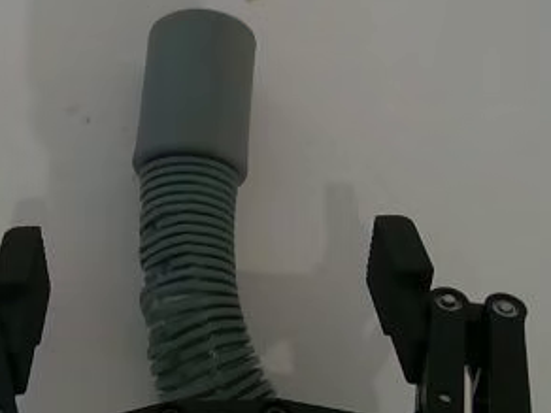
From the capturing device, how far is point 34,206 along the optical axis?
0.182 m

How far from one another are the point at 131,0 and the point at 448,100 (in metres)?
0.088

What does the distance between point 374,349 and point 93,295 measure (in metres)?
0.070

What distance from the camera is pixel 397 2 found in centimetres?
20.5

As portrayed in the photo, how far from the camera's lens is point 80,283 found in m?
0.179

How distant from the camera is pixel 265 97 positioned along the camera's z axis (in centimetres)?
19.5

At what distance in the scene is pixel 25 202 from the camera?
181 mm

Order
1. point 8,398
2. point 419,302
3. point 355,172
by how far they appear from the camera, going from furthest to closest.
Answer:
1. point 355,172
2. point 419,302
3. point 8,398

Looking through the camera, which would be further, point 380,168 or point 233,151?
point 380,168

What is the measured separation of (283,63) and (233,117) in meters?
0.047

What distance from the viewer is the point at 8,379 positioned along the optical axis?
13.5 centimetres

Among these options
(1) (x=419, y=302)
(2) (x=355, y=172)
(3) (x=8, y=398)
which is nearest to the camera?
(3) (x=8, y=398)

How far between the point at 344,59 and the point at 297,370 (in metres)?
0.082

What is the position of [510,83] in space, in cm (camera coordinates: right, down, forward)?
(6.2, -3.3, 20.5)

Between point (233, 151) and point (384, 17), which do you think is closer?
point (233, 151)

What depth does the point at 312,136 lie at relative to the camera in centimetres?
19.6

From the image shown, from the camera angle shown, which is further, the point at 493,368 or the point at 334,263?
the point at 334,263

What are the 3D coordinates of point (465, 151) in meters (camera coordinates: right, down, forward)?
(0.049, -0.014, 0.201)

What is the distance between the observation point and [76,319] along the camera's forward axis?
17.8cm

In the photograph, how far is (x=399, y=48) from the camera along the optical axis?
20.3cm

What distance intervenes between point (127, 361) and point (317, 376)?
0.046 meters

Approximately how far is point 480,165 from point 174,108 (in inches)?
3.48

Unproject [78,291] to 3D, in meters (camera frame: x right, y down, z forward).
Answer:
(-0.049, 0.021, 0.179)
